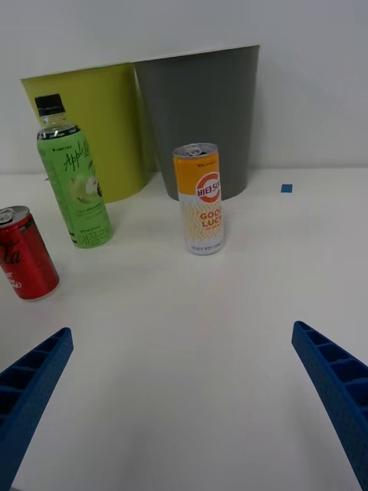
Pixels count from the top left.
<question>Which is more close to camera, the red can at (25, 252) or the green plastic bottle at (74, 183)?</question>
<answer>Pretty sure it's the red can.</answer>
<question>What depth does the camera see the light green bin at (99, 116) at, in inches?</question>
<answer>19.5 inches, roughly.</answer>
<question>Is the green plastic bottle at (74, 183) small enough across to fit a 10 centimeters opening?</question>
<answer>Yes.</answer>
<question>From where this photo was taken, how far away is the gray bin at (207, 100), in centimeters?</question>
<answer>The depth is 43.0 centimeters.</answer>
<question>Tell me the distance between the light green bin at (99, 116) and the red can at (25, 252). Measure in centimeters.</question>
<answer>I'd say 27.9 centimeters.</answer>
